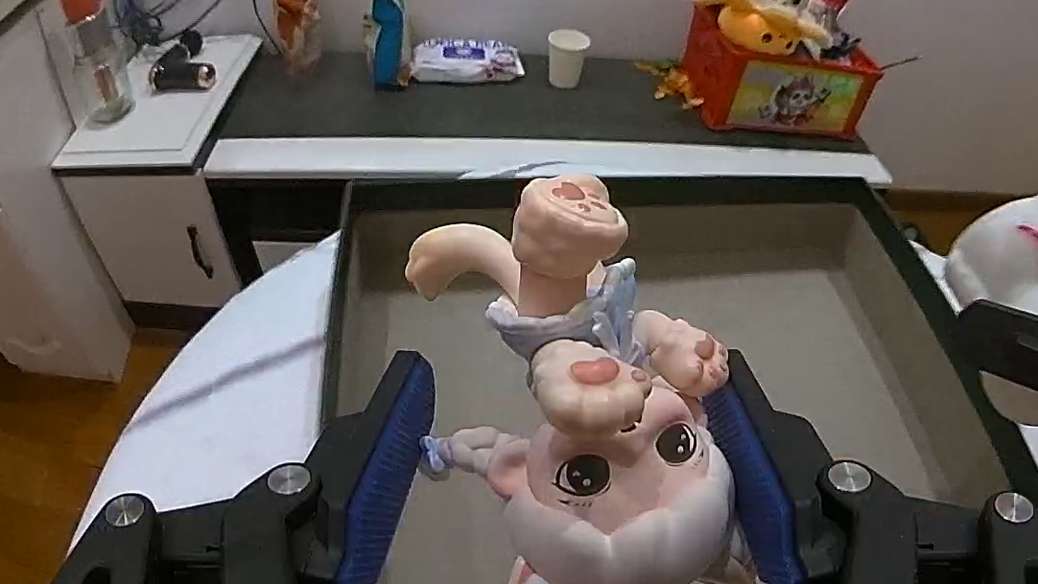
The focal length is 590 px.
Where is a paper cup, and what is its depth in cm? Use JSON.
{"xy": [568, 45], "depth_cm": 100.2}
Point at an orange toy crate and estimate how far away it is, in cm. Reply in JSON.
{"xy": [744, 88], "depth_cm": 96.6}
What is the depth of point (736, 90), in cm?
96.8
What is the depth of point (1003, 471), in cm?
18.7
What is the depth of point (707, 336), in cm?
10.3
